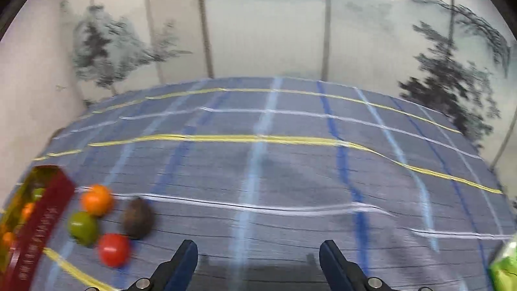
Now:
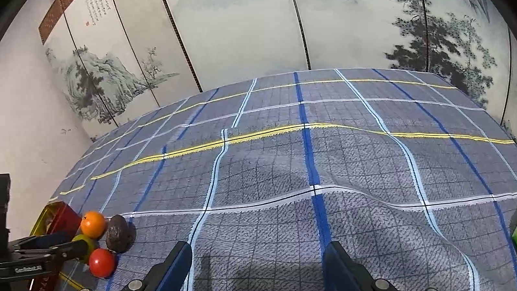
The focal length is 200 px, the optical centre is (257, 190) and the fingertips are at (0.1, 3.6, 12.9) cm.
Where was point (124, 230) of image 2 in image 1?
[146, 215]
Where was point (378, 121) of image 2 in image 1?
[397, 151]
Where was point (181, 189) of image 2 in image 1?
[213, 179]
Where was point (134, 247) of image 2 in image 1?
[159, 237]
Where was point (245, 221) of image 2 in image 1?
[290, 224]
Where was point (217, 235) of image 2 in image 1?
[262, 236]
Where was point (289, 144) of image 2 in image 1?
[325, 156]
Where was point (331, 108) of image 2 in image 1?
[357, 129]
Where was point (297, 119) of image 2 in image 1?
[329, 133]
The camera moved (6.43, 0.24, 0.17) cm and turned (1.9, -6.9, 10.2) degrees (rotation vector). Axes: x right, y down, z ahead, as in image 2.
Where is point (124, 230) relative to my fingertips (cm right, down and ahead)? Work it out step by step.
Same point in image 1: (146, 215)
Lens distortion: too large to triangulate
Estimated depth: about 16.9 cm
Right of the camera: about -13.8 cm
Down from the camera: about 4.2 cm
Offset = (right, down, depth) - fingertips = (-13.8, 4.2, 16.9) - (0.1, 3.6, 12.9) = (-13.9, 0.6, 4.0) cm
Between the fingers? no
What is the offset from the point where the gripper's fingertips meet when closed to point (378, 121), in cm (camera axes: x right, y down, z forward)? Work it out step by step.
Same point in image 1: (397, 151)
Lens distortion: too large to triangulate
Estimated depth: about 21.4 cm
Right of the camera: about 15.7 cm
Down from the camera: about -9.0 cm
Offset = (right, down, depth) - fingertips = (15.7, -9.0, 21.4) - (0.1, 3.6, 12.9) = (15.6, -12.6, 8.5) cm
Between the fingers? no
